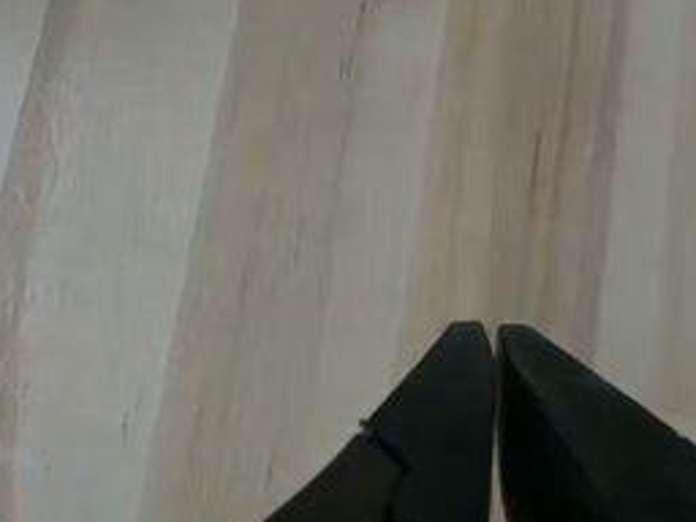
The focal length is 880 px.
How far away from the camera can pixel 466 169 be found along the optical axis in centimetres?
16.3

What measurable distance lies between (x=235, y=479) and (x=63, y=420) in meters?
0.037

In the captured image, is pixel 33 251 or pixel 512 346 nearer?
pixel 512 346

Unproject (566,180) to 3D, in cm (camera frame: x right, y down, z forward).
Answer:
(4.0, -1.5, 15.7)

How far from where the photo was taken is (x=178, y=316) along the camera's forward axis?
6.81 inches

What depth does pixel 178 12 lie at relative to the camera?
0.186 meters

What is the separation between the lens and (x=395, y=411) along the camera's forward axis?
0.080 m

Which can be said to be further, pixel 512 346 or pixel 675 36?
pixel 675 36

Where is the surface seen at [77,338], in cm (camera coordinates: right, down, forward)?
(-5.3, 1.5, 17.8)

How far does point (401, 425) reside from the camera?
77 mm

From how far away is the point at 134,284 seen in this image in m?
0.177

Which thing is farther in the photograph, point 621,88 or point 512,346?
point 621,88

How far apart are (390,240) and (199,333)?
0.133 feet

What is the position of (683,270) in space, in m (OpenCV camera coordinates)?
(0.058, 0.002, 0.149)

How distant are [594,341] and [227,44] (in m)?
0.094

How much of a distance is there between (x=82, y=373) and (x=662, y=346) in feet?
0.357

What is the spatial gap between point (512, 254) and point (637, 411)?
8.0cm

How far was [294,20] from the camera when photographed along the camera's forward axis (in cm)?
17.8

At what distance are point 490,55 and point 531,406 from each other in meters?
0.099

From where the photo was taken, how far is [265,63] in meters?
0.178

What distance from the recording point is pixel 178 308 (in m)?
0.173
